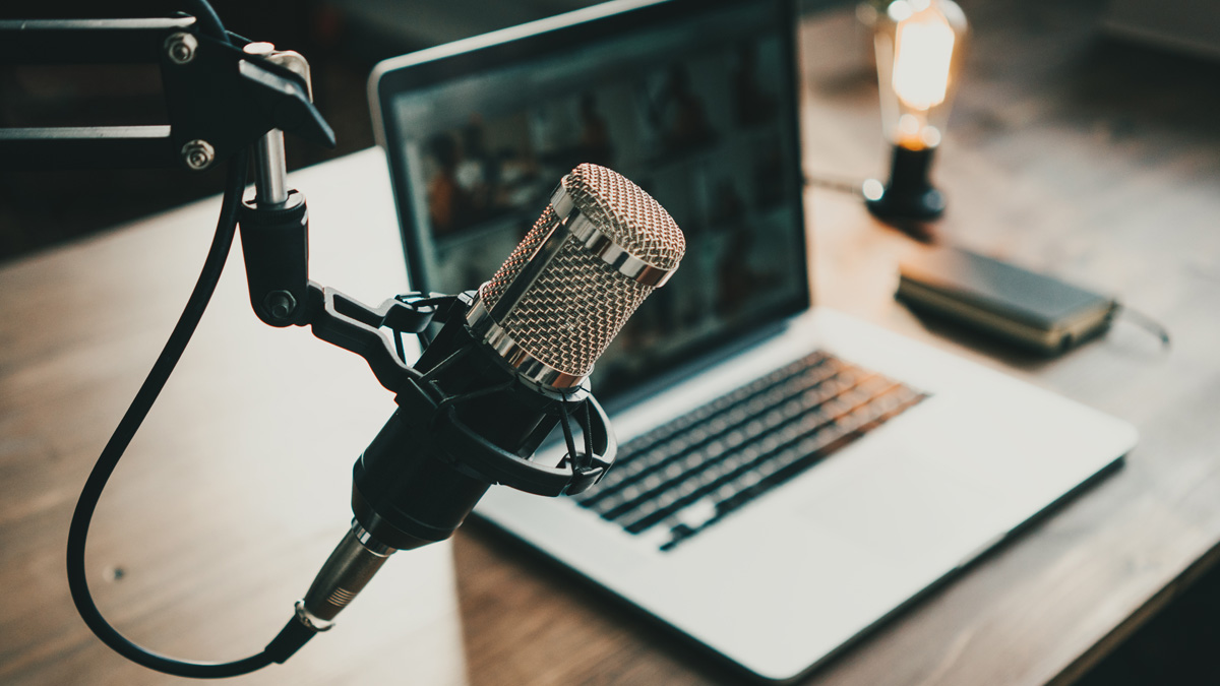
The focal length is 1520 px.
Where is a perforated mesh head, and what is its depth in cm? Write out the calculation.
Location: (582, 276)
Endpoints: (529, 352), (643, 190)
Size in pixels = √((643 - 529)² + (352 - 190)²) = 198 px
Physical size ≈ 7.6 cm
Depth = focal length · physical size / size in pixels = 1520 · 7.6 / 198 = 58.3 cm
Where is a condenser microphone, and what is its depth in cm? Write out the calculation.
Location: (505, 380)
Endpoints: (315, 629), (648, 196)
Size in pixels = √((648 - 315)² + (629 - 196)²) = 546 px
Physical size ≈ 21.4 cm
Depth = focal length · physical size / size in pixels = 1520 · 21.4 / 546 = 59.6 cm
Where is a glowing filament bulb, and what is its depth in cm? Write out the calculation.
Location: (922, 60)
Endpoints: (917, 109), (928, 9)
Size in pixels = √((928 - 917)² + (109 - 9)²) = 101 px
Physical size ≈ 8.6 cm
Depth = focal length · physical size / size in pixels = 1520 · 8.6 / 101 = 129.4 cm
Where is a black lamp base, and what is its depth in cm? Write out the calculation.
Location: (908, 189)
Endpoints: (897, 223), (922, 149)
Size in pixels = √((922 - 897)² + (223 - 149)²) = 78 px
Physical size ≈ 6.6 cm
Depth = focal length · physical size / size in pixels = 1520 · 6.6 / 78 = 128.6 cm
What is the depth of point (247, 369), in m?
1.07
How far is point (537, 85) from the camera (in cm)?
94.1
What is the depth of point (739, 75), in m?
1.04
